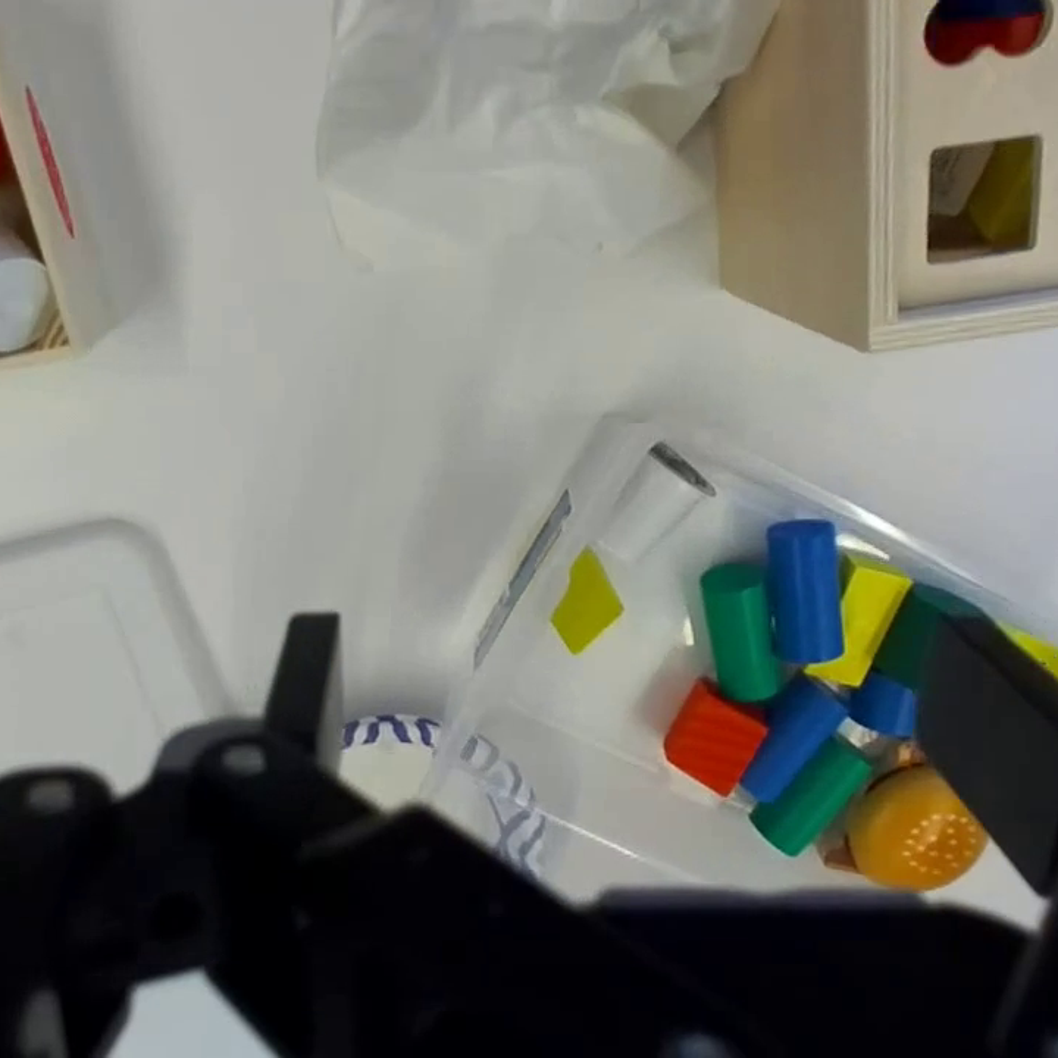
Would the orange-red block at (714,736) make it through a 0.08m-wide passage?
yes

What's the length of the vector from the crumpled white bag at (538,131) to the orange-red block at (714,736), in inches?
It's about 11.3in.

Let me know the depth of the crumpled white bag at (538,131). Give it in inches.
I'd say 15.3in.

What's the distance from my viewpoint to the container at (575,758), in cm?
Its depth is about 54.1cm.

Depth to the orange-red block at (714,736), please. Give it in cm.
Maybe 51.2cm.

